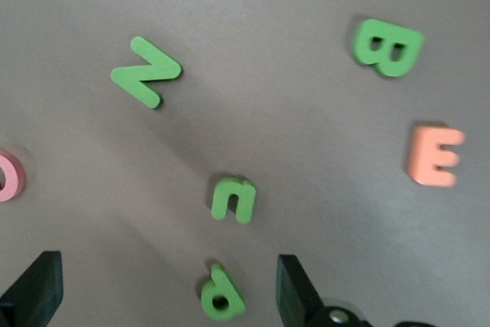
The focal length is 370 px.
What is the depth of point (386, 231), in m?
0.21
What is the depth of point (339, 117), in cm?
20.3
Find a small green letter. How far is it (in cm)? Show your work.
Pixel: (388, 46)
Opposite edges: (355, 38), (416, 58)
Apparent size = √((416 - 355)² + (58 - 38)²) = 64 px
Physical size ≈ 3.3 cm
Distance from the camera = focal length × physical size / apparent size = 370 × 3.3 / 64 = 19.1 cm
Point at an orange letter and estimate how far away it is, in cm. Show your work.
Pixel: (430, 156)
Opposite edges: (432, 185), (440, 127)
Apparent size = √((440 - 432)² + (185 - 127)²) = 59 px
Physical size ≈ 3.2 cm
Distance from the camera = focal length × physical size / apparent size = 370 × 3.2 / 59 = 20.1 cm
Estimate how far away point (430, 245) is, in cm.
21.3
